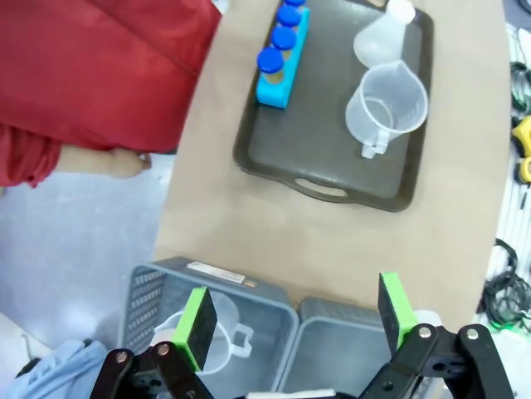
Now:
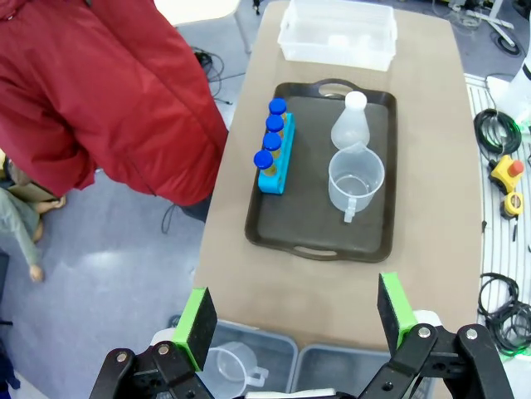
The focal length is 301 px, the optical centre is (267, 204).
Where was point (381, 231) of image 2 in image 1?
[401, 173]
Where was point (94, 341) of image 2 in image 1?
[55, 257]
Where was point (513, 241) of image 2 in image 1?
[521, 209]
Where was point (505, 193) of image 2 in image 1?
[522, 156]
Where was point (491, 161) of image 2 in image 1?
[514, 118]
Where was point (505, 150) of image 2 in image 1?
[529, 110]
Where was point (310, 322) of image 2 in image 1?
[305, 273]
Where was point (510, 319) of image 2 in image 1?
[504, 290]
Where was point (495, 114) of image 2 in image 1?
[524, 69]
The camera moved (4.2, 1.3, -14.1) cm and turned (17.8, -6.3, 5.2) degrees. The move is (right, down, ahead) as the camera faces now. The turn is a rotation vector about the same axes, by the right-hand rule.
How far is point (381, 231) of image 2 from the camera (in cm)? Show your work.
Match in image 1: (401, 173)
Lens distortion: too large to triangulate
Depth ≈ 57.0 cm
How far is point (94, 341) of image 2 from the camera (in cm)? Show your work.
Match in image 1: (55, 257)
Lens distortion: too large to triangulate
Depth ≈ 156.1 cm
